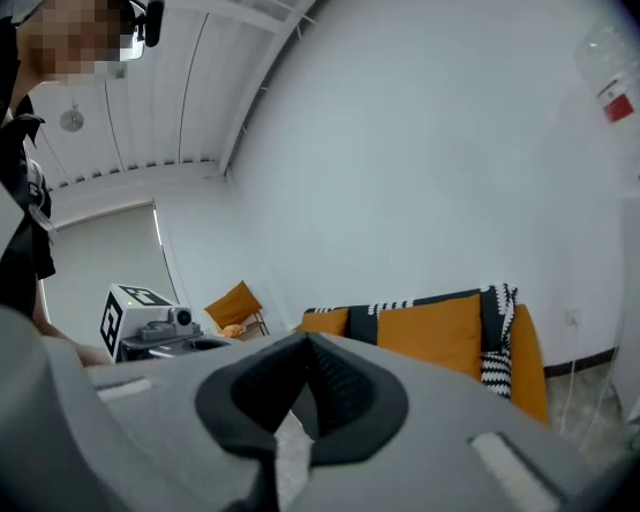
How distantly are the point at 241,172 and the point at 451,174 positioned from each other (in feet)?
6.98

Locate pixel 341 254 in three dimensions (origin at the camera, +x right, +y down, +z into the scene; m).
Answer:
(0.151, -0.011, 1.188)

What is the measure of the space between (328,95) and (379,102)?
401 mm

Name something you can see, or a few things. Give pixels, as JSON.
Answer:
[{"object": "sofa", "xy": [527, 366]}]

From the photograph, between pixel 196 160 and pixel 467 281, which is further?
pixel 196 160

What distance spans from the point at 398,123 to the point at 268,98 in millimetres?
1363

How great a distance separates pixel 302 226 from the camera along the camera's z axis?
4.533 feet

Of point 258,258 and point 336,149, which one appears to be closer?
point 336,149

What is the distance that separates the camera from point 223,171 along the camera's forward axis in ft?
6.89

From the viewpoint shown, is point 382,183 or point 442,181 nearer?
point 442,181

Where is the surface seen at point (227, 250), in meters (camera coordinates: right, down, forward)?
(-1.150, -0.055, 2.000)

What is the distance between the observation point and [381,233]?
3.134 ft

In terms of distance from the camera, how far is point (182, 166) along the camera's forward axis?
1789mm

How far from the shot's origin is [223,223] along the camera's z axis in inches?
79.92

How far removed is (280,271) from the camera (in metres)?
1.79

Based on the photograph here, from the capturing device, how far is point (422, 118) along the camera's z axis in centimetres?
61.2

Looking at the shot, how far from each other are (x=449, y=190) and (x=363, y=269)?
2.132ft

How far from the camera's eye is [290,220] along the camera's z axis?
1.48m
